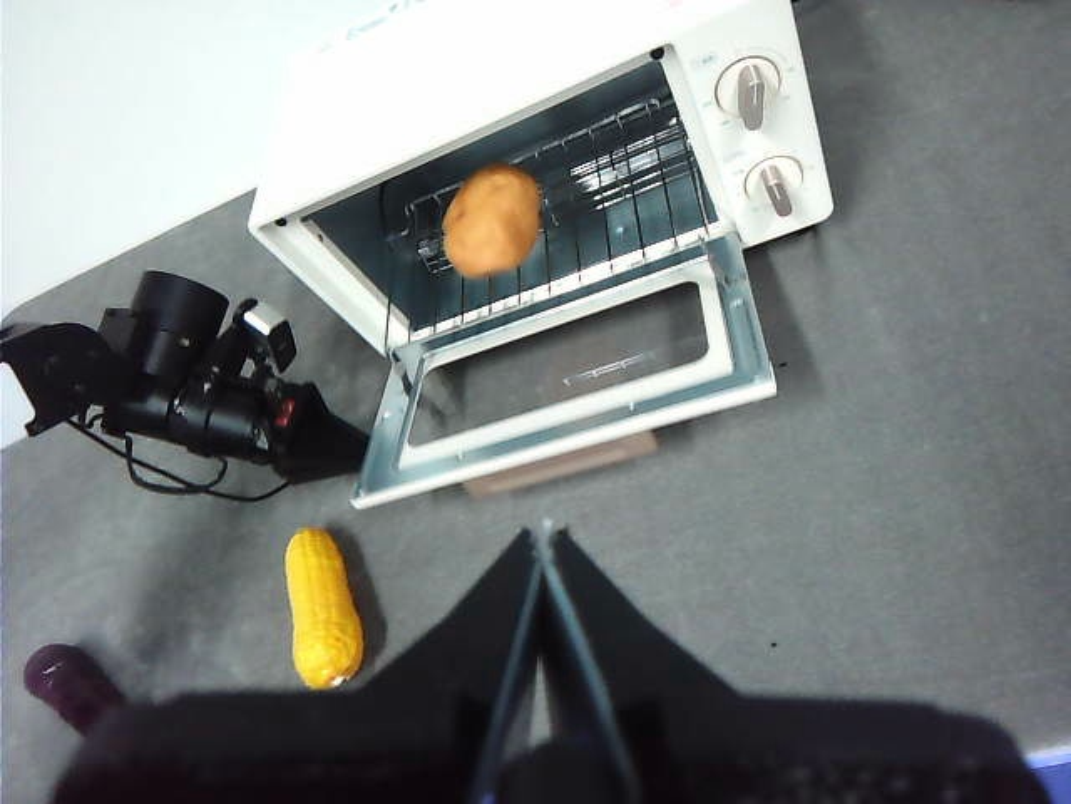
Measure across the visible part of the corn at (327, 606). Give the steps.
Actual span ≈ 4.1 cm
Edges: (292, 610), (352, 604)
Span in the image = √((352 − 292)² + (610 − 604)²) = 60 px
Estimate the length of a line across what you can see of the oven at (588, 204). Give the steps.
Actual span ≈ 35.8 cm
Edges: (298, 276), (819, 147)
Span in the image = √((819 − 298)² + (276 − 147)²) = 537 px
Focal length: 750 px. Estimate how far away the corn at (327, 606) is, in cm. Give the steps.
Distance = focal length × actual span ÷ span in the image = 750 × 4.1 ÷ 60 = 51.2 cm
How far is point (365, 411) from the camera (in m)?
0.66
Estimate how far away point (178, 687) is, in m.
0.58
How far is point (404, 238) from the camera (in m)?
0.63
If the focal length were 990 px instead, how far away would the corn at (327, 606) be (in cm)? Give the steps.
Distance = focal length × actual span ÷ span in the image = 990 × 4.1 ÷ 60 = 67.6 cm
